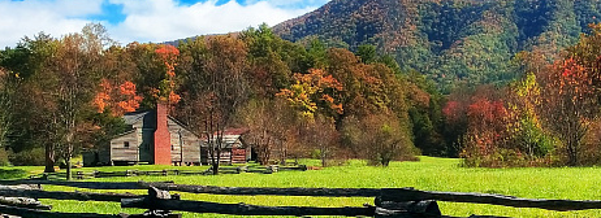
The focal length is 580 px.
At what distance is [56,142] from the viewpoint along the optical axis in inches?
1532

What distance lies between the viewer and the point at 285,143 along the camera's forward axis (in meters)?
53.9

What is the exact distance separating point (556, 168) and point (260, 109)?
27161 millimetres

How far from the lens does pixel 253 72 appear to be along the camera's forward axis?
217ft

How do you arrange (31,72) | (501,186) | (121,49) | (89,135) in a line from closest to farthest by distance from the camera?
(501,186), (89,135), (31,72), (121,49)

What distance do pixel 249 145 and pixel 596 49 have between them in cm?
3779

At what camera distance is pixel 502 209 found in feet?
47.5

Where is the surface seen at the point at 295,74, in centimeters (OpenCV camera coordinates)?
(-45, -455, 7665)

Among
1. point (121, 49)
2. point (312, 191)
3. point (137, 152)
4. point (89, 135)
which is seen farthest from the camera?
point (121, 49)

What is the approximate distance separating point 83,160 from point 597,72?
5024 cm

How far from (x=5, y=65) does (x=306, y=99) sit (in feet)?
103

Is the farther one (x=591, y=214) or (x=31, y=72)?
(x=31, y=72)

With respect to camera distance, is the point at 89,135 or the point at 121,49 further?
the point at 121,49

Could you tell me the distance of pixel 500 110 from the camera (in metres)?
54.8

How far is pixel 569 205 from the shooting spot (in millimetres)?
6257

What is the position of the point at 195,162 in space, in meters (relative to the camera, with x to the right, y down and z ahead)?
(-11.44, 6.01, 66.32)

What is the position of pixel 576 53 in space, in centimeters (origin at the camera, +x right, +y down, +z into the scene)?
(2431, -487, 4798)

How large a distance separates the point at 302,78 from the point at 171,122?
17599 mm

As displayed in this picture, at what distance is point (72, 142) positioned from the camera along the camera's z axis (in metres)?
37.7

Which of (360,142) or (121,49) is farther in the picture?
(121,49)

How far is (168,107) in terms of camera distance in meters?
71.8

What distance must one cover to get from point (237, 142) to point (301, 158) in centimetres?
732

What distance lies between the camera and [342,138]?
62.3m
